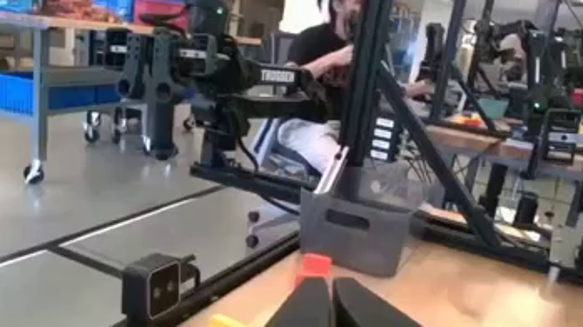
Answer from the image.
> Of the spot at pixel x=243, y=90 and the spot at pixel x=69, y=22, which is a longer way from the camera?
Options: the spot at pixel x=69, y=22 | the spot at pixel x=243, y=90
the spot at pixel x=69, y=22
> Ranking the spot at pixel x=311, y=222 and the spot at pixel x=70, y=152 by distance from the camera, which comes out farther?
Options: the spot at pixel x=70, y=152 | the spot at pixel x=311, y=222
the spot at pixel x=70, y=152
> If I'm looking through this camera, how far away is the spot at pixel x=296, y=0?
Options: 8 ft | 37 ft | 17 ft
17 ft
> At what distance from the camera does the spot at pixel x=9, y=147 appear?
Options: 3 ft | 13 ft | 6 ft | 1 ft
13 ft
